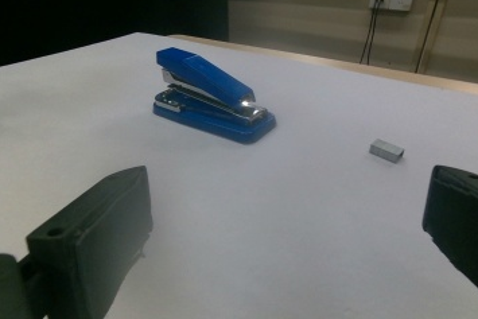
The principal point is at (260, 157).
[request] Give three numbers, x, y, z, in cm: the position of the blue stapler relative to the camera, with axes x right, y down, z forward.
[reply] (-5.3, -5.5, 28.4)
